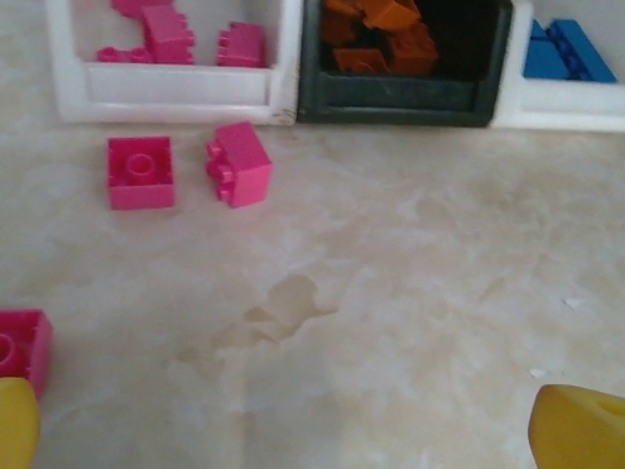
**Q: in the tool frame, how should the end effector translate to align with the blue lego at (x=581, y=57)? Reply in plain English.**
Go 8.0 inches to the right and 1.1 inches up.

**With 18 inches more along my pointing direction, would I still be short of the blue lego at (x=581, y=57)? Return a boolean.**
False

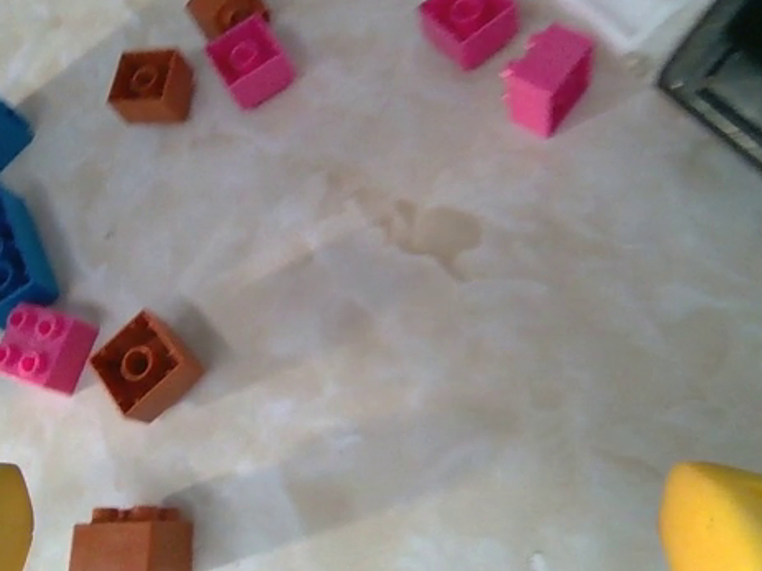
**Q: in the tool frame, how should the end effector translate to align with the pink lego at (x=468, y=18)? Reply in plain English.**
Go 2.2 inches to the right and 1.6 inches up.

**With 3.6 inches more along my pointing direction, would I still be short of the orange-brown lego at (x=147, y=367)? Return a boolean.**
True

